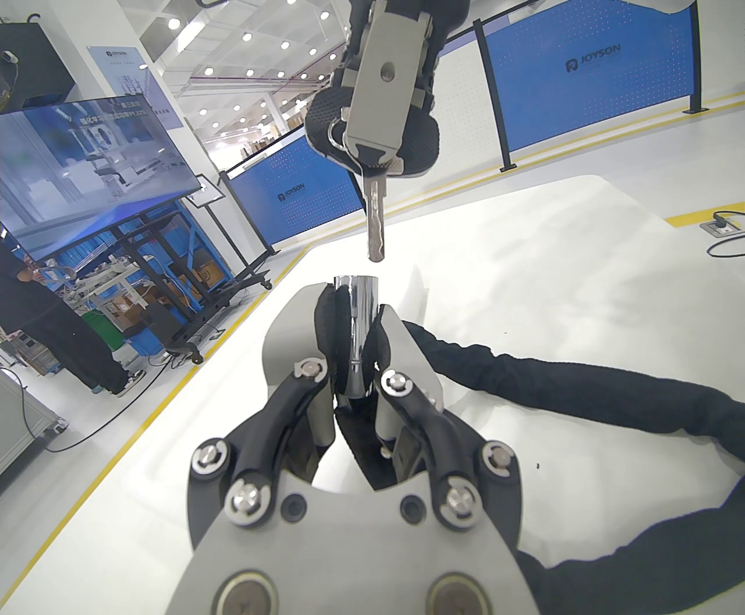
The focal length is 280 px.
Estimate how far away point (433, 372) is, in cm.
9.4
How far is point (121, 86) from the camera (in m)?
2.324
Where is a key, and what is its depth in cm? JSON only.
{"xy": [375, 215], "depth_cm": 11.4}
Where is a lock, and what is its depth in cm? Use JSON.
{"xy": [365, 309], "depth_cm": 11.2}
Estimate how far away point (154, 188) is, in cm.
210.2
